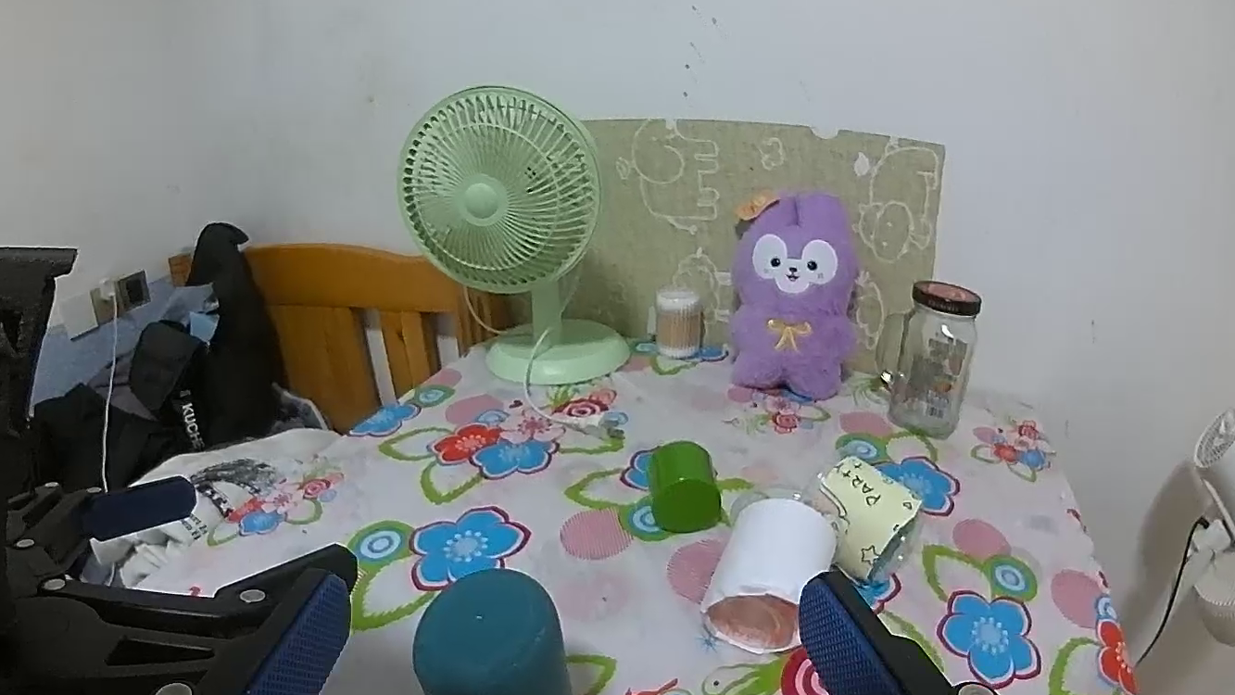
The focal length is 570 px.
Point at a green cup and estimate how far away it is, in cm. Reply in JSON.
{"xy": [685, 485], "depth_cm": 38.3}
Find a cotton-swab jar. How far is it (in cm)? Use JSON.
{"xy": [677, 322], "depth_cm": 67.0}
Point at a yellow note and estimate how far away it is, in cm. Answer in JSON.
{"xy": [870, 508], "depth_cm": 31.7}
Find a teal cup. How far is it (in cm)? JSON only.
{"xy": [497, 688], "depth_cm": 18.1}
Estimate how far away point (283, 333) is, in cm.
102.5
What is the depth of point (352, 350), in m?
0.973
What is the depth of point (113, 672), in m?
0.086
